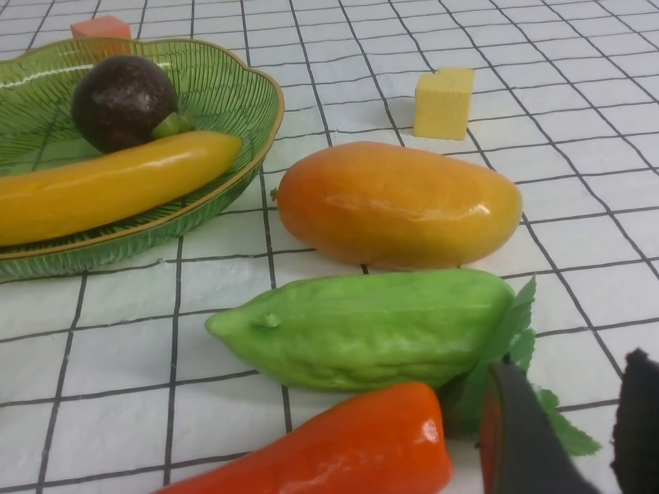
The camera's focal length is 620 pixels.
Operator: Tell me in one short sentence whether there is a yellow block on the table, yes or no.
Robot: Yes, there is a yellow block on the table.
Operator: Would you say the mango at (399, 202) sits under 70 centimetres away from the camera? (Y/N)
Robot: Y
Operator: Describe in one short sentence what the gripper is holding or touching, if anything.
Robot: The gripper doesn't appear to be holding anything, though its dark fingers are close to some green leaves.
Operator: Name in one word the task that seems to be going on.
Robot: Picking
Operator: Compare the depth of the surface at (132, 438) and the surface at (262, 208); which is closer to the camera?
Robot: The surface at (132, 438)
